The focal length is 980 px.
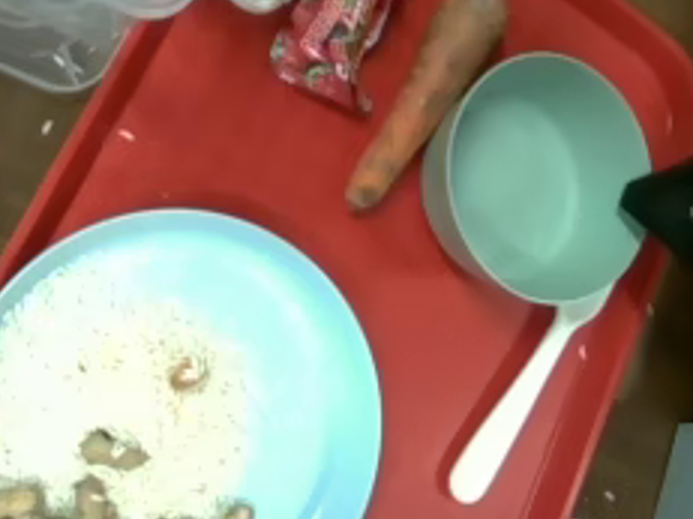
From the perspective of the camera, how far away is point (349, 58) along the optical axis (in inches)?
17.77

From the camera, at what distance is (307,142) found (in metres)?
0.455

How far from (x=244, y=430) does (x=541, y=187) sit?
7.86 inches

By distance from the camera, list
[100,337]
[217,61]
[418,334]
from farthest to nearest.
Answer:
[418,334]
[217,61]
[100,337]

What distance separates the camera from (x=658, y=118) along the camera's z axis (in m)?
0.547

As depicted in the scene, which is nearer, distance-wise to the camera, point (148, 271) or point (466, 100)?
point (148, 271)

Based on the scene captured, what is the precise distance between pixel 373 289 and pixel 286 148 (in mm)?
79

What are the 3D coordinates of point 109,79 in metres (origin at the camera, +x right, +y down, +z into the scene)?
(-0.100, -0.076, 0.407)

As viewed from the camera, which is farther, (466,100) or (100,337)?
(466,100)

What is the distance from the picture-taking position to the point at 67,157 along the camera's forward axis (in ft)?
1.307

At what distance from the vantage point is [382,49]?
47.3cm

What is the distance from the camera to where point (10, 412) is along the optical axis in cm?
38.9

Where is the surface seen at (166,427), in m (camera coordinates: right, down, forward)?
(-0.075, 0.070, 0.413)

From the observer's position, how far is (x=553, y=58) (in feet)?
1.510

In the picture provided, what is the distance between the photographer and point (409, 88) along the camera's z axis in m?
0.465

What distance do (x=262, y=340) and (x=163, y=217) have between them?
0.073 m

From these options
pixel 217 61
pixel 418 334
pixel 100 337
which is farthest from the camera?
pixel 418 334

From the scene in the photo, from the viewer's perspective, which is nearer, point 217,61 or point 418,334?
point 217,61

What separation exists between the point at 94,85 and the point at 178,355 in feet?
0.396

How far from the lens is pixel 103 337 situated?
405mm

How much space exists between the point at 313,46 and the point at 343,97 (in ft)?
0.091

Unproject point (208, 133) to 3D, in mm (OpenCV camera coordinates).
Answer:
(-62, -57, 435)

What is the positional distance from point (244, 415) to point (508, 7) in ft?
0.759
